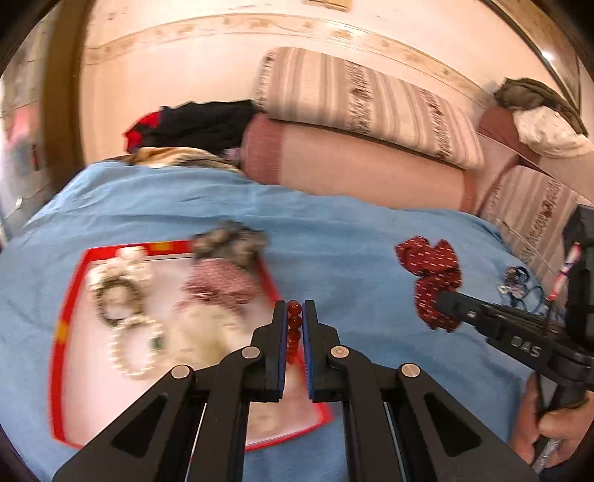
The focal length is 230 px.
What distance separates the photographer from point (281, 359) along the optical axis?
0.076 metres

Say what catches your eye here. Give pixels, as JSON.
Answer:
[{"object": "red bead bracelet", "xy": [293, 332]}, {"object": "red tray", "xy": [67, 297]}]

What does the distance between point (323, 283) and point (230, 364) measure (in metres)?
0.255

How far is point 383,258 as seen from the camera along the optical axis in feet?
1.256

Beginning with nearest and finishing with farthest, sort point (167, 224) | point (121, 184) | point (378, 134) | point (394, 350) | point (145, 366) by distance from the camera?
point (145, 366)
point (394, 350)
point (167, 224)
point (121, 184)
point (378, 134)

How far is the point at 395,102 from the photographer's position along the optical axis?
51.4 centimetres

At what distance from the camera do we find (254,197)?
49.8 centimetres

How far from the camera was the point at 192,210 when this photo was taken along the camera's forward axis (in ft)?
1.355

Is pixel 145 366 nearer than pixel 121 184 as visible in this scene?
Yes

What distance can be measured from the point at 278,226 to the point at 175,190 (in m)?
0.261

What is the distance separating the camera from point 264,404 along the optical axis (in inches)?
5.98

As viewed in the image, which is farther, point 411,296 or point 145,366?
point 411,296

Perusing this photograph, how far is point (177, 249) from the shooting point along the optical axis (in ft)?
0.963

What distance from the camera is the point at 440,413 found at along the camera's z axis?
4.1 centimetres

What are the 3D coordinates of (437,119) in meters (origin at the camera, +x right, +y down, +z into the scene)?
(0.448, -0.409, 0.531)

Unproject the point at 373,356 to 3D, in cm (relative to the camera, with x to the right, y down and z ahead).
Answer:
(9.1, 12.6, 23.3)

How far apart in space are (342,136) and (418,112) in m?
0.265

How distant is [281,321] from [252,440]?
0.135 metres
